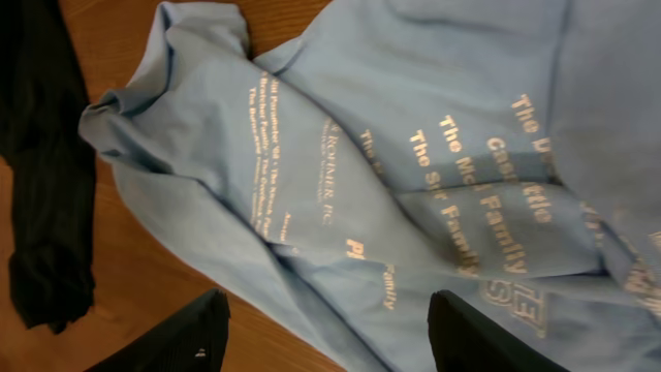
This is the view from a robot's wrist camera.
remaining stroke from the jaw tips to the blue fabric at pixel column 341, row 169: 13 cm
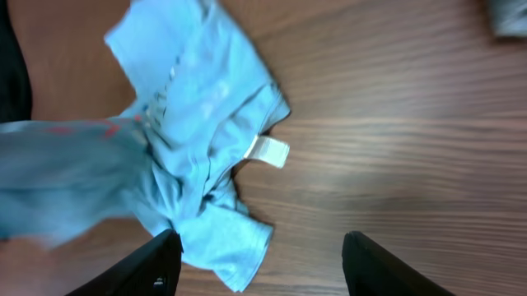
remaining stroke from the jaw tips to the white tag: 20 cm
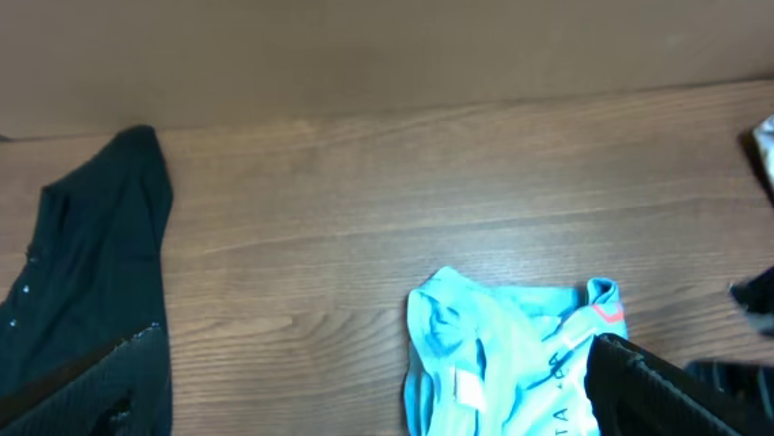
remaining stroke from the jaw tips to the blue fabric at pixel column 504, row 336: 28 cm
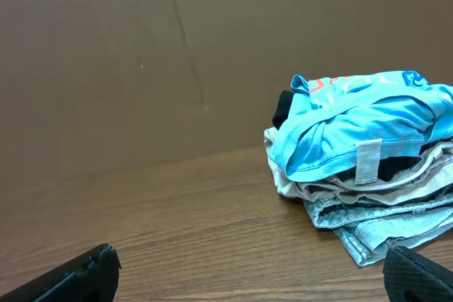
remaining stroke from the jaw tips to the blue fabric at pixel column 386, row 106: 23 cm
